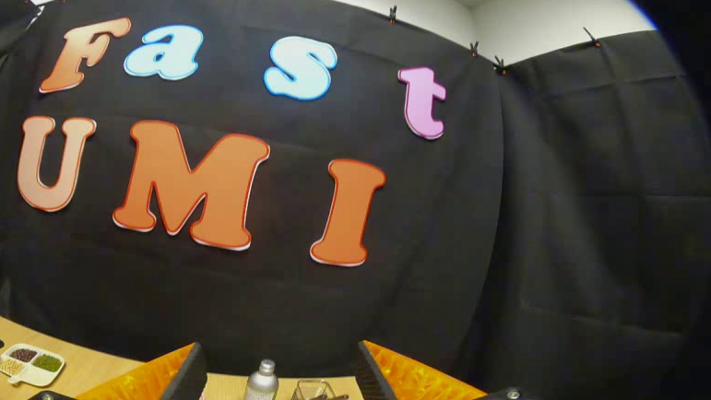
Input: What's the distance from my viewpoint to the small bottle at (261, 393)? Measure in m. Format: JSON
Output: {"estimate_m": 0.423}
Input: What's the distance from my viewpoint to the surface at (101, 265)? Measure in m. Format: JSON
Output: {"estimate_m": 0.572}
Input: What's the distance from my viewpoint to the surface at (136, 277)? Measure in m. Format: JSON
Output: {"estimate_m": 0.604}
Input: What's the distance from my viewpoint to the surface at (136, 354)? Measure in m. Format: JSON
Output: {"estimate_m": 0.583}
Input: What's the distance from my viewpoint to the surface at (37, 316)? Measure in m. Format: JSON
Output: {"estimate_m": 0.478}
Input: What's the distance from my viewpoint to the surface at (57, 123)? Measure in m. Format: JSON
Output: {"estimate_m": 0.518}
